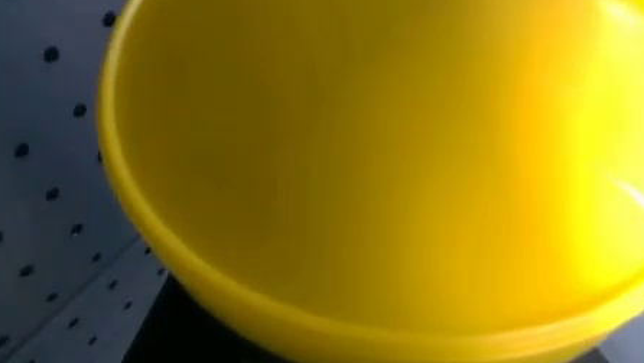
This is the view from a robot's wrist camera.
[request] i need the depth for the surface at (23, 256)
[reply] From where the picture was taken, the surface at (23, 256) is about 7.9 inches away.
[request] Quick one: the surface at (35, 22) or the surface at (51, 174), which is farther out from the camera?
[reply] Between the surface at (35, 22) and the surface at (51, 174), the one that lies farther from the camera is the surface at (51, 174).
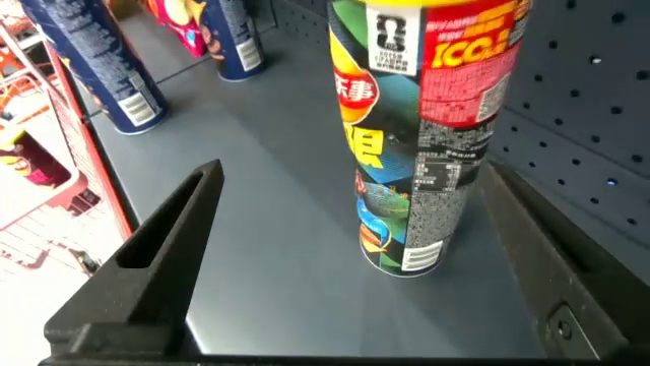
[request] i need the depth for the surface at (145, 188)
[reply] From where the picture was taken, the surface at (145, 188) is about 12.5 inches away.
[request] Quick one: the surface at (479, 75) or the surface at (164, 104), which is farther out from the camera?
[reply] Between the surface at (479, 75) and the surface at (164, 104), the one that lies farther from the camera is the surface at (164, 104).
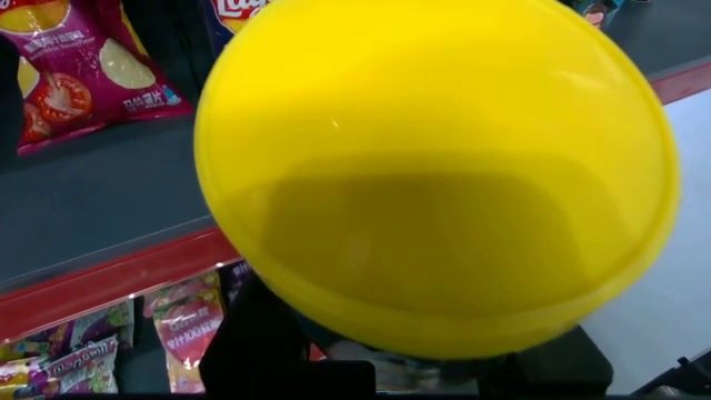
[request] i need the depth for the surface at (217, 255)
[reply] From where the picture was taken, the surface at (217, 255) is about 11.8 inches away.
